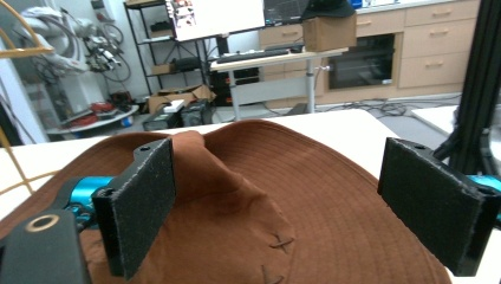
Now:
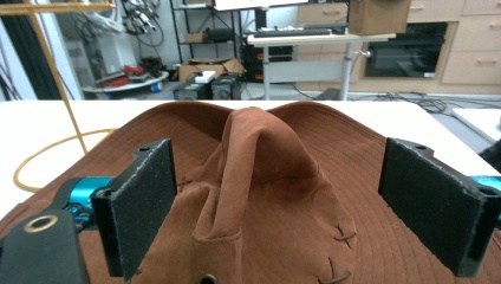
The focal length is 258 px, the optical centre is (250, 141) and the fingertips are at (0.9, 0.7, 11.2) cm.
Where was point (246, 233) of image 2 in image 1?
[171, 252]
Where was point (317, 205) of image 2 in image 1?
[253, 216]
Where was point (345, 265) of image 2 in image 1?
[279, 270]
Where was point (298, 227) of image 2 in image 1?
[230, 240]
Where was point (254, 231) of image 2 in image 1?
[181, 249]
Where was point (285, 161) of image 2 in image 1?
[199, 178]
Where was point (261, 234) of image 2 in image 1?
[189, 252]
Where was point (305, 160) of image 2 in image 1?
[221, 174]
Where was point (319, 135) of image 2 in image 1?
[266, 150]
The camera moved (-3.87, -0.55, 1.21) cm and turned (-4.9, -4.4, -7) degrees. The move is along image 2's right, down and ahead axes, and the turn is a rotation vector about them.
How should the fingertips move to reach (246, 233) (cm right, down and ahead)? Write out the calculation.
In image 1: (171, 252)
Lens distortion: small
Without the rotation = (171, 252) rotated by (4.9, 4.4, 7) degrees = (183, 216)
Shift in x = 183 − 246 = -63 px
Pixels from centre = 183 − 250 = -67 px
Depth = (focal length × move right − pixels from centre × move ahead) / shift = (258 × (-3.87) − (-67) × 1.21) / (-63) = (-998.46 − (-81.07)) / (-63) = -917.39 / (-63) = 14.6 cm
Right of the camera = (x − centre x) × depth / focal length = (246 − 250) × 14.6 / 258 = -0.2 cm
Down from the camera = (y − centre y) × depth / focal length = (233 − 141) × 14.6 / 258 = 5.2 cm
Offset = (right, down, depth) − fingertips = (-0.2, 5.2, 14.6) − (0.9, 0.7, 11.2) = (-1.1, 4.5, 3.4) cm
Between the fingers? no
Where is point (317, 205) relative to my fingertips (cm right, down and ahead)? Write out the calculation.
In image 1: (253, 216)
Lens distortion: small
Without the rotation = (253, 216) rotated by (4.9, 4.4, 7) degrees = (265, 194)
Shift in x = 265 − 317 = -52 px
Pixels from centre = 265 − 250 = 15 px
Depth = (focal length × move right − pixels from centre × move ahead) / shift = (258 × (-3.87) − 15 × 1.21) / (-52) = (-998.46 − 18.15) / (-52) = -1016.61 / (-52) = 19.6 cm
Right of the camera = (x − centre x) × depth / focal length = (317 − 250) × 19.6 / 258 = 5.1 cm
Down from the camera = (y − centre y) × depth / focal length = (205 − 141) × 19.6 / 258 = 4.9 cm
Offset = (right, down, depth) − fingertips = (5.1, 4.9, 19.6) − (0.9, 0.7, 11.2) = (4.2, 4.2, 8.4) cm
Between the fingers? no
